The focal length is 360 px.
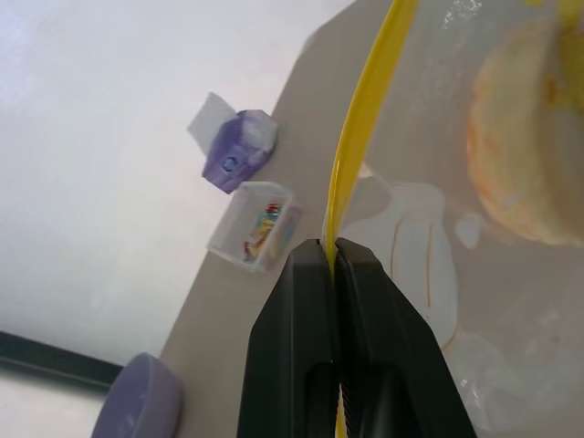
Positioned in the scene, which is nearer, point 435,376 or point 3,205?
point 435,376

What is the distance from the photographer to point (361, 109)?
0.09 meters

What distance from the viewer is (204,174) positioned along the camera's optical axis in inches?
25.08

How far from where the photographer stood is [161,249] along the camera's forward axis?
2.602 feet

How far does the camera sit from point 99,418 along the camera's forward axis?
0.46 metres

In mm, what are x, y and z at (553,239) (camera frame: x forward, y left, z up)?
(177, -129, -9)

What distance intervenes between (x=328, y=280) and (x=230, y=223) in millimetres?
438

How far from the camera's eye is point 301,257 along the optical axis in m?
0.08

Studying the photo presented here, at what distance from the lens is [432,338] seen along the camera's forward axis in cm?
6.5

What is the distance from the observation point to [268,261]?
16.65 inches

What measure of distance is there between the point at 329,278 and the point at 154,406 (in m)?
0.41

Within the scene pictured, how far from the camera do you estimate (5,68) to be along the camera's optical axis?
2.124 ft

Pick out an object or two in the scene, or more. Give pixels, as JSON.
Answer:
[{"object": "round yellow-orange bun", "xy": [524, 137]}]

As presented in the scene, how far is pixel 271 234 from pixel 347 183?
331 millimetres

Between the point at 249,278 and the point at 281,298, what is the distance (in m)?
0.39

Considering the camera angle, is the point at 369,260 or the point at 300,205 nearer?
the point at 369,260

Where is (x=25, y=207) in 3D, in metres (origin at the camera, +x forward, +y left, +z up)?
(0.673, 0.506, 0.027)
